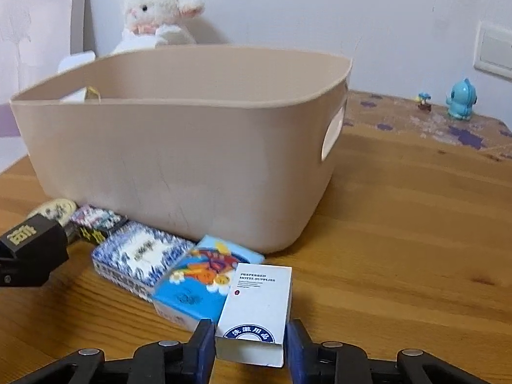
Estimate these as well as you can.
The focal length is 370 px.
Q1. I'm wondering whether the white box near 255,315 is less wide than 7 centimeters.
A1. Yes

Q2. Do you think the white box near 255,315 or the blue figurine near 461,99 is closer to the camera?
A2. The closer one is the white box.

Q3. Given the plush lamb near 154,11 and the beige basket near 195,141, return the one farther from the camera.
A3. The plush lamb is more distant.

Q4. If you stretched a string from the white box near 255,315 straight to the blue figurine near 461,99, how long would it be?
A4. Best guess: 574 millimeters.

